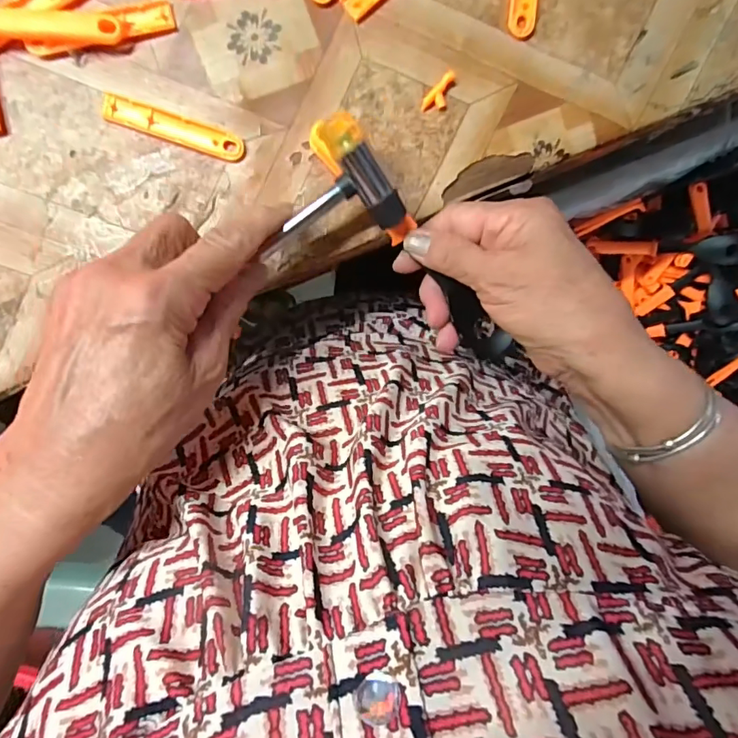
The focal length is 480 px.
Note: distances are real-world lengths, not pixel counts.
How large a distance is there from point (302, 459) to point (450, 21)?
0.802ft

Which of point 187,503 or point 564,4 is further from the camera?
point 564,4

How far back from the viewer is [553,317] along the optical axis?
0.757 ft

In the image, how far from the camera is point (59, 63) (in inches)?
9.70

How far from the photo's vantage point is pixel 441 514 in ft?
0.627

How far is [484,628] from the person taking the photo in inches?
6.18

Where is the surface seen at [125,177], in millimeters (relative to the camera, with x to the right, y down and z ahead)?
(-134, -106, 259)

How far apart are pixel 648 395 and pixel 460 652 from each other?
0.154m

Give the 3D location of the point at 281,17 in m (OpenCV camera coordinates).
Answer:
(-0.047, -0.190, 0.251)

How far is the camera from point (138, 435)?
7.44 inches

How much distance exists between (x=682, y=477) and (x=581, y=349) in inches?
3.86

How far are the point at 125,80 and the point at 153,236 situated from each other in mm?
111

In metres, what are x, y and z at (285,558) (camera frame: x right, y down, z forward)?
(-0.034, 0.075, 0.197)

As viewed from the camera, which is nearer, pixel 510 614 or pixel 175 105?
pixel 510 614

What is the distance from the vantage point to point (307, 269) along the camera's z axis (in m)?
0.279

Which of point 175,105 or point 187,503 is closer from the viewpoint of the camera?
point 187,503

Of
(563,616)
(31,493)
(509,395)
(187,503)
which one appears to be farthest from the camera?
(509,395)

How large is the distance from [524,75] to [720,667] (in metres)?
0.280

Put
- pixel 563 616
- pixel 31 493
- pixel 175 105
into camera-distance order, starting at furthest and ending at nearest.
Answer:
pixel 175 105 > pixel 31 493 > pixel 563 616

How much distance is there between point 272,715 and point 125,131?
27.6 centimetres

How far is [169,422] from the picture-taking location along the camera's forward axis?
0.648 feet

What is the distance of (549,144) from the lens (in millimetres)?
273

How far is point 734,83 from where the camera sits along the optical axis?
0.275 metres
